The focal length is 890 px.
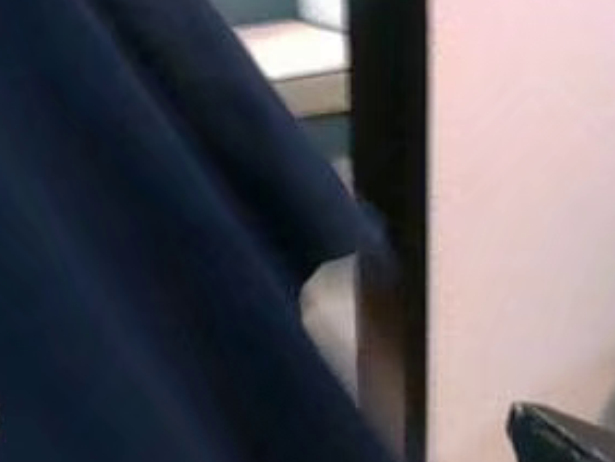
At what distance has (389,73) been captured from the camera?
96.1cm

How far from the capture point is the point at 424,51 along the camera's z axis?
37.40 inches

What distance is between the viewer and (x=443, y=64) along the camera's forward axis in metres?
0.954

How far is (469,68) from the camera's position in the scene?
0.959 m
